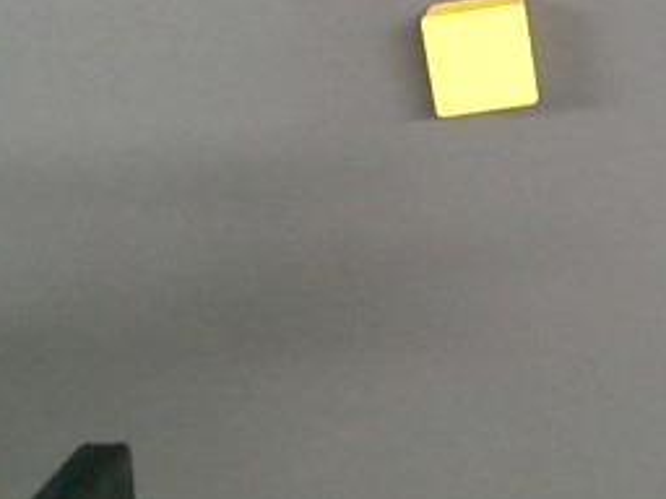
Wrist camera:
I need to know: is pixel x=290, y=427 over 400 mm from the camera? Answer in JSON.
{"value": true}
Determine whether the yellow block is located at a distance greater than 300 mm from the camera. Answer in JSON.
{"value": true}
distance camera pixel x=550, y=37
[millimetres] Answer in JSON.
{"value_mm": 514}
